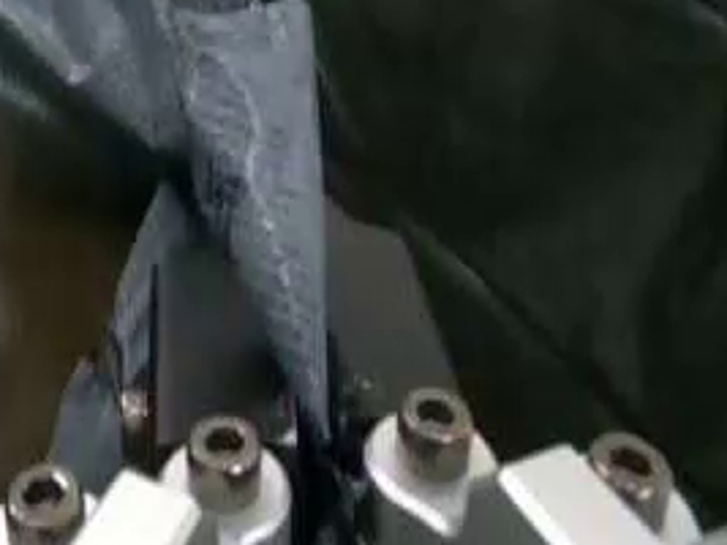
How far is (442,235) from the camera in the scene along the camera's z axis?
1.306ft

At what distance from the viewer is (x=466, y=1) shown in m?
0.371

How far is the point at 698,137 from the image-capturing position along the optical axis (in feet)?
1.143

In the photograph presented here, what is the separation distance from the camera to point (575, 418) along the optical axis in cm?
38.9

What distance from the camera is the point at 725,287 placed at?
0.355 meters

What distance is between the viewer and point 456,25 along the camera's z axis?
374 millimetres

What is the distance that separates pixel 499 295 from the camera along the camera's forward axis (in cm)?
39.3

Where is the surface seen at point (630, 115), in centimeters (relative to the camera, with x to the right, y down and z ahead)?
(9.7, -4.5, 35.6)

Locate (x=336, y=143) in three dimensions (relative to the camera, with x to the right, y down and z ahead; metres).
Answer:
(-0.014, -0.045, 0.407)

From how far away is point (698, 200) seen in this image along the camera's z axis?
1.157ft

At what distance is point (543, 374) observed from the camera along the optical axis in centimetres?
39.2

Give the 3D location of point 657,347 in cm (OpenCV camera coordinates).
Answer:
(10.9, 2.1, 37.0)
